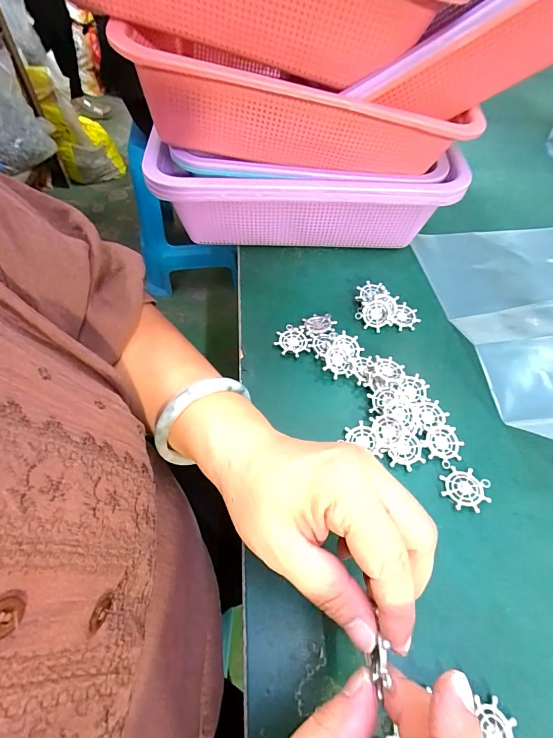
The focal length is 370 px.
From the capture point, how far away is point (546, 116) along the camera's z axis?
0.640 meters

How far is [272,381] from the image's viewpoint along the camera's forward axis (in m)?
0.323

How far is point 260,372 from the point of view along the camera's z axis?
0.326 m

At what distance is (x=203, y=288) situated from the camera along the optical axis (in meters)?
1.406

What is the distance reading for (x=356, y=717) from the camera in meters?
0.146

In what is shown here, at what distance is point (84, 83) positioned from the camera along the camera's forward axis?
206.6 centimetres

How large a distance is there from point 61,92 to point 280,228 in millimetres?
1552

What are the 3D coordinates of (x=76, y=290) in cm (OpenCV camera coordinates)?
(-11.9, -4.7, 22.2)

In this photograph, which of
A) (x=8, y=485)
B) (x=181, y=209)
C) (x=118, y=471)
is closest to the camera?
(x=8, y=485)

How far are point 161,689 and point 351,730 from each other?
125 millimetres

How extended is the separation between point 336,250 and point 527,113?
500 mm

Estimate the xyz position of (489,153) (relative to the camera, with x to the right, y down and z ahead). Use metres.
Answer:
(0.322, -0.326, 0.566)

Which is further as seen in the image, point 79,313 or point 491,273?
point 491,273

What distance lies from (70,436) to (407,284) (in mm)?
346

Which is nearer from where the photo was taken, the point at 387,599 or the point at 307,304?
the point at 387,599

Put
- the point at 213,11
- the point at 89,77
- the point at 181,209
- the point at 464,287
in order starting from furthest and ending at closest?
1. the point at 89,77
2. the point at 464,287
3. the point at 181,209
4. the point at 213,11

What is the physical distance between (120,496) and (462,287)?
38.1 centimetres

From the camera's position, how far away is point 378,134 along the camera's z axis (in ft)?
1.041

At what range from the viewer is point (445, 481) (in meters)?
0.277

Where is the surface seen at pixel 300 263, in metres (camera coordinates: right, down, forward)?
(0.026, -0.114, 0.406)

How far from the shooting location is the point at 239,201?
1.100 feet

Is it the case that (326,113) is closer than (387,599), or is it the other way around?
(387,599)

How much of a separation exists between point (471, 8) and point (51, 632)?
42.5cm
